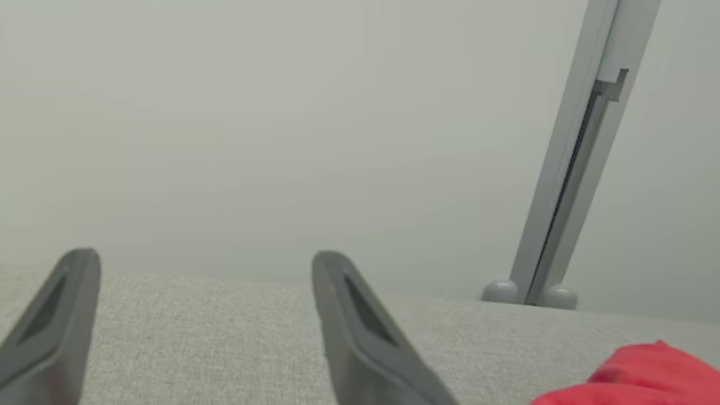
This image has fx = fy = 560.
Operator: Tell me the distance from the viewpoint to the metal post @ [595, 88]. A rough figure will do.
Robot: 70 centimetres.
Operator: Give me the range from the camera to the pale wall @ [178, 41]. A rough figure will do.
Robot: 62 centimetres.
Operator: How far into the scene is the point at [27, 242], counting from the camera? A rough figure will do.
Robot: 69 centimetres.
